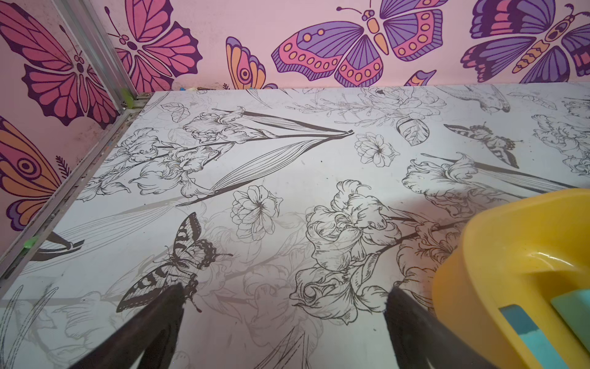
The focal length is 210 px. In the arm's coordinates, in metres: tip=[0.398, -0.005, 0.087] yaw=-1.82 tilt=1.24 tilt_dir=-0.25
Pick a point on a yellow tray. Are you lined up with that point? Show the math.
Yellow tray: pixel (519, 260)
Where the gripper would land if lowered vertically: (290, 335)
Error right in the image ≈ 0.200 m
Error up in the image ≈ 0.048 m
Image right, in the arm's axes = (cos(yaw), sin(yaw)) = (cos(-1.82), sin(-1.82)) = (-0.247, -0.969)
Image up, in the arm's axes = (-sin(yaw), cos(yaw)) = (0.969, -0.247)
Move = error right × image right + error up × image up = 0.200 × (-0.247, -0.969) + 0.048 × (0.969, -0.247) = (-0.003, -0.206) m
Goal = tip + move = (0.398, -0.005) + (-0.003, -0.206) = (0.395, -0.211) m
Length of the move = √((-0.003)² + (-0.206)²) = 0.206 m
Lined up (within 0.02 m)? 0.206 ≥ 0.02, so no
